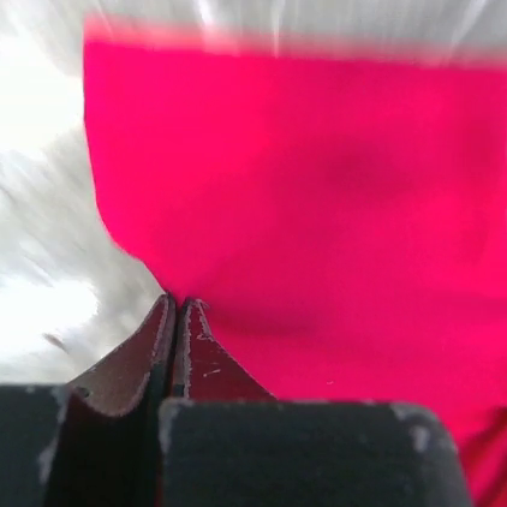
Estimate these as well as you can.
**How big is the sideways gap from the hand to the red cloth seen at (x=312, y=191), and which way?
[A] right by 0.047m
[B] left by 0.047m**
A

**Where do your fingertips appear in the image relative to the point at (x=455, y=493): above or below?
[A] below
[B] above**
B

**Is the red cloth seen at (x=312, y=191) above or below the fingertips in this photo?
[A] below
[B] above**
B

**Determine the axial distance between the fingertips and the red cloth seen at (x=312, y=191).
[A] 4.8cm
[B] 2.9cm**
A

